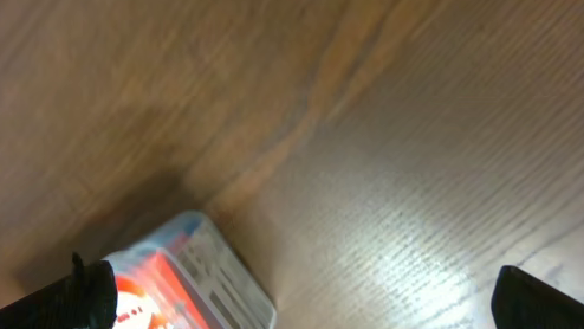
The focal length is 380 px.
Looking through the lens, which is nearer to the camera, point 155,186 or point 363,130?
point 363,130

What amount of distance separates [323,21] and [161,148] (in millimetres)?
145

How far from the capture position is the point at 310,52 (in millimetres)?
246

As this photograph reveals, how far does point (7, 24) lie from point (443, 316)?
0.380 meters

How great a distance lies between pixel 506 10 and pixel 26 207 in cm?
37.8

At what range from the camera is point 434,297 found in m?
0.278

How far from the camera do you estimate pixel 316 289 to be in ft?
0.960

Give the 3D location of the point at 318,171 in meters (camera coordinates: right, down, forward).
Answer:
(0.019, 0.004, 0.267)

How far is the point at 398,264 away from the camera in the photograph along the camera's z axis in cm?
27.6

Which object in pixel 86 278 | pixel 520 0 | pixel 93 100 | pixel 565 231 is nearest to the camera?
pixel 86 278

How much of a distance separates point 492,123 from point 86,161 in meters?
0.290

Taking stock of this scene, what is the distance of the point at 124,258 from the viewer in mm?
238

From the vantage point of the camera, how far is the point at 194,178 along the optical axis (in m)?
0.284

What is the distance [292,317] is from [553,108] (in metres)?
0.236

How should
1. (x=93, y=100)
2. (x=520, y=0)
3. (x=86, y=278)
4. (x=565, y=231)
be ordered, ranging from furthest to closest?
(x=93, y=100) > (x=565, y=231) > (x=520, y=0) > (x=86, y=278)

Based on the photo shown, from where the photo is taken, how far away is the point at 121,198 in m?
0.299

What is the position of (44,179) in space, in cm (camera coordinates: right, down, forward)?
(-19.4, 1.2, 30.6)

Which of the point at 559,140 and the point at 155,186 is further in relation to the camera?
the point at 155,186

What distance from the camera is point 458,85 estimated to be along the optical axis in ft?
0.777

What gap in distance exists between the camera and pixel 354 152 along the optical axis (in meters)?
0.259

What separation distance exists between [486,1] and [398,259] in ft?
0.584

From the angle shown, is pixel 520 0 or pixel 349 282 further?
pixel 349 282

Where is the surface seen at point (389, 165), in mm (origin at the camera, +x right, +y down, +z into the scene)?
(66, 0, 258)
